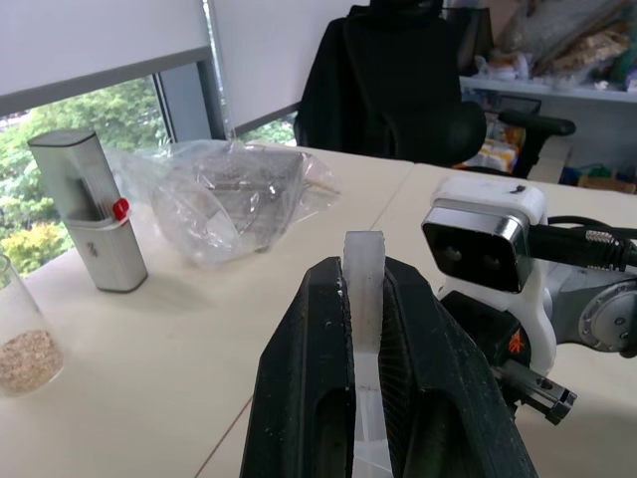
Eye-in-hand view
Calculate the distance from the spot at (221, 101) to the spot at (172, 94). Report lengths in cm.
14.5 centimeters
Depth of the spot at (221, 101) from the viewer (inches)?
41.9 inches
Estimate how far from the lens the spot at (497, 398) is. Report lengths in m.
0.061 meters
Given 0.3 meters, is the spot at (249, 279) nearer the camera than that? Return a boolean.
false
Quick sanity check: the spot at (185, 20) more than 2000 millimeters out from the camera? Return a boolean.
false
